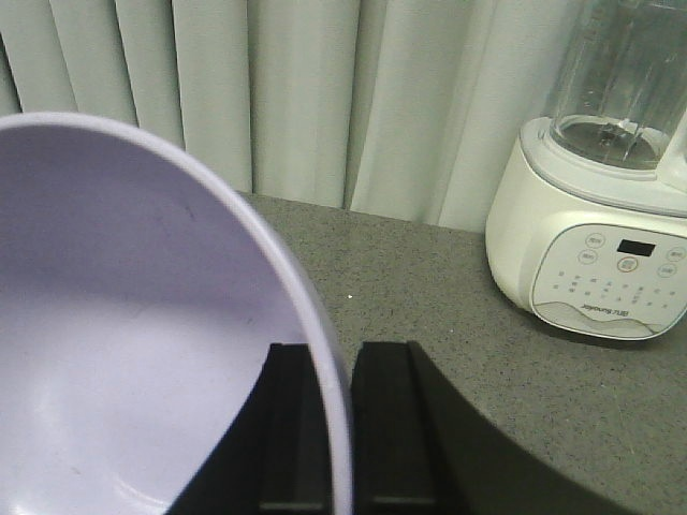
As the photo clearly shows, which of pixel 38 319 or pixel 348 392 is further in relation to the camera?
pixel 38 319

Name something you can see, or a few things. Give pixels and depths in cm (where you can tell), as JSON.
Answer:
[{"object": "lavender bowl", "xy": [130, 323], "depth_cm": 16.0}, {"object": "clear jar", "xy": [626, 75]}]

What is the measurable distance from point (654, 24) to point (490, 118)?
191 millimetres

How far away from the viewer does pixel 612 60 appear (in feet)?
1.84

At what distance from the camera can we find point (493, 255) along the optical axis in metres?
0.62

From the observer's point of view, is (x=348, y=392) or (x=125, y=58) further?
(x=125, y=58)

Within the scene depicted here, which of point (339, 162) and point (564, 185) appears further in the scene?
point (339, 162)

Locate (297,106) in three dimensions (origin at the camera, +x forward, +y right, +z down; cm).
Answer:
(68.6, -5.8, -17.4)

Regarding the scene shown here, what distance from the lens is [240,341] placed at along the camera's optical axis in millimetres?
149

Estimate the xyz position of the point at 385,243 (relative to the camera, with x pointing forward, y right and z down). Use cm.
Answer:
(69.5, 5.6, 0.2)

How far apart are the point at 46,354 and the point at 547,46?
1.954 ft

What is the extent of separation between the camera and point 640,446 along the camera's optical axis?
47.7cm

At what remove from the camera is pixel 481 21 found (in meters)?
0.61

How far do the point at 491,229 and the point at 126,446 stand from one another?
0.54m

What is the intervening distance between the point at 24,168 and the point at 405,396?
0.10m

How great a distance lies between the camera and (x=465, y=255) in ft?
2.26

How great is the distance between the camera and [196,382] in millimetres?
155

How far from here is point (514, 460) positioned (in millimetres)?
71
